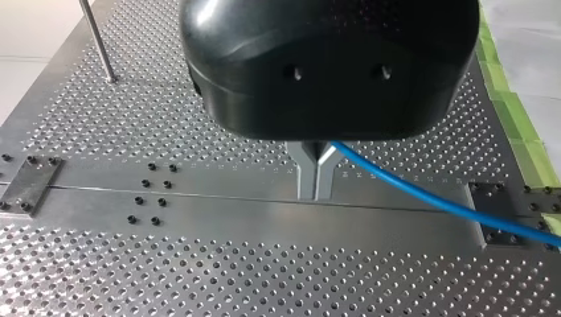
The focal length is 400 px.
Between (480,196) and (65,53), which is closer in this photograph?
(480,196)

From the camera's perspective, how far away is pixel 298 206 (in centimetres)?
53.7

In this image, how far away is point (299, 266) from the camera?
18.95 inches

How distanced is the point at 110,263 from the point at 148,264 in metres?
0.045

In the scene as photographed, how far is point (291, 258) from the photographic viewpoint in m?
0.487

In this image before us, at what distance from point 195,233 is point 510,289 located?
381mm

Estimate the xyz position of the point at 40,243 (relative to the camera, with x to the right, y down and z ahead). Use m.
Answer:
(-0.299, 0.089, 0.493)

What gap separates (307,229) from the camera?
515mm

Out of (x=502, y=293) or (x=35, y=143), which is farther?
(x=35, y=143)

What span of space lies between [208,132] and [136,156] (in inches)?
4.35

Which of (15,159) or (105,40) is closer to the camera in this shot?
(15,159)

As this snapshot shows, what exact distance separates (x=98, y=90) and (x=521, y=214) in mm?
678

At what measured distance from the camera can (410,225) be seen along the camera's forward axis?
52.2cm

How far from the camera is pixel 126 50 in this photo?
762 millimetres

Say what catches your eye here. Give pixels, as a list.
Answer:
- cable (424, 194)

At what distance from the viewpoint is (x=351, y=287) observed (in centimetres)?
46.6

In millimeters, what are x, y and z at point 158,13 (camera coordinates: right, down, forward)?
(-268, -332, 851)

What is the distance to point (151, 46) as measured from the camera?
2.535 feet
